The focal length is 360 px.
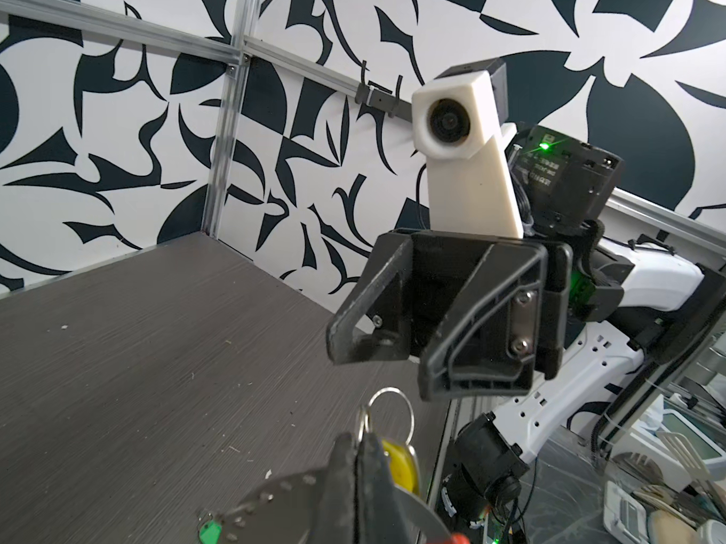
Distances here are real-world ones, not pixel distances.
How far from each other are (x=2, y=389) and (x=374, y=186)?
0.667 metres

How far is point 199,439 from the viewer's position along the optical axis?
0.495 meters

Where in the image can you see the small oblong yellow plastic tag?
(403, 464)

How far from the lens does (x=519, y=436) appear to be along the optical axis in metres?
0.468

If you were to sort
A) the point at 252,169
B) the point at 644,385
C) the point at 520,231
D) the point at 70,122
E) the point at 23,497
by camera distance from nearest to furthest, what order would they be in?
the point at 520,231
the point at 23,497
the point at 70,122
the point at 644,385
the point at 252,169

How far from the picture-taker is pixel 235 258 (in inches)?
34.80

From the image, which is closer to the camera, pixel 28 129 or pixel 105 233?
pixel 28 129

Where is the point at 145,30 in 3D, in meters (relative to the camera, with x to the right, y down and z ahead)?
(-0.367, -0.382, 0.574)

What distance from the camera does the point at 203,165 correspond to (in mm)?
868

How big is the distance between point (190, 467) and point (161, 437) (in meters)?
0.057

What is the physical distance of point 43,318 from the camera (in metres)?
0.557

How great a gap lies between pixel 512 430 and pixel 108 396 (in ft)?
1.786

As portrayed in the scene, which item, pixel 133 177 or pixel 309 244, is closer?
pixel 133 177

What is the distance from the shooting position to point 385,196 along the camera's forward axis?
30.64 inches

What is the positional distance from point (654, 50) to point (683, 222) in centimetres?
25.7

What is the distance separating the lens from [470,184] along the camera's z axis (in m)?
0.183

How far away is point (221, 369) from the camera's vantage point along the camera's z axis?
1.970 feet

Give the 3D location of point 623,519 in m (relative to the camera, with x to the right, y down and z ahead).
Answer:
(0.426, 0.379, 0.618)
